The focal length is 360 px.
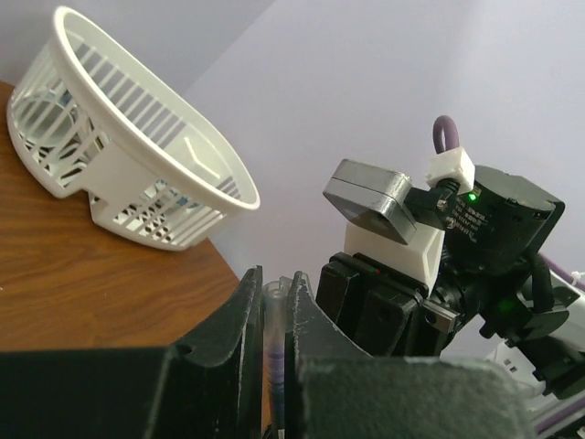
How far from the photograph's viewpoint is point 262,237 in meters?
0.830

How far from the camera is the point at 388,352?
0.179 m

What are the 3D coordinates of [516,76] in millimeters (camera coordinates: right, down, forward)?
(429, -287, 692)

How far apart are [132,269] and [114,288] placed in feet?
0.181

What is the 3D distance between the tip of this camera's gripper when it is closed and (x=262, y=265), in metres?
0.691

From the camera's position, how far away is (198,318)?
1.837 feet

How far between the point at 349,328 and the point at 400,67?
0.695 m

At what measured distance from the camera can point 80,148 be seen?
0.446 m

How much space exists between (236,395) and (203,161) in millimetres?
757

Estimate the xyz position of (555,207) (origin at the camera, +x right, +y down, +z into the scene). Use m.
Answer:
(0.160, -0.010, 0.220)

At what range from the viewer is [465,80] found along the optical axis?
0.716m

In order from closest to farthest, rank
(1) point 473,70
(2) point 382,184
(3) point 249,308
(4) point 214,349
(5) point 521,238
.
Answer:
(4) point 214,349 → (3) point 249,308 → (2) point 382,184 → (5) point 521,238 → (1) point 473,70

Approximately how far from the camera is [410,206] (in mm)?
171

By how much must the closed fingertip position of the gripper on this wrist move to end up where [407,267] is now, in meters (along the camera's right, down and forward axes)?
(0.067, 0.000, 0.045)

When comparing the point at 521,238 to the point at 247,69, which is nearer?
the point at 521,238

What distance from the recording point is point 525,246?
224 millimetres

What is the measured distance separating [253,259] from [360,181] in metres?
0.681

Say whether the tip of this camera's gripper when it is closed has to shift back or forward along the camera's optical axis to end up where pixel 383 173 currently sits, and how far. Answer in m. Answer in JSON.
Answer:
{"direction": "forward", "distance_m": 0.026}

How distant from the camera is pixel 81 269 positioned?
432mm

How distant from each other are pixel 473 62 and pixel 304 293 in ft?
2.532

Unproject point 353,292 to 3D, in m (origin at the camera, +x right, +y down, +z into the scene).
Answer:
(0.030, 0.038, 0.197)

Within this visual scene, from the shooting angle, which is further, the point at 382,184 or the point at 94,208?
the point at 94,208

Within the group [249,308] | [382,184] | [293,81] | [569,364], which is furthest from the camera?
[293,81]

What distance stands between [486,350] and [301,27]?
79.5 centimetres

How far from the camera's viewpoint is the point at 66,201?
48.9cm

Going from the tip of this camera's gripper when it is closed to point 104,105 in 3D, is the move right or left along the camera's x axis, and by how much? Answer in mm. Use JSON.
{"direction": "left", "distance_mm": 214}

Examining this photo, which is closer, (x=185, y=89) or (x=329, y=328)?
(x=329, y=328)
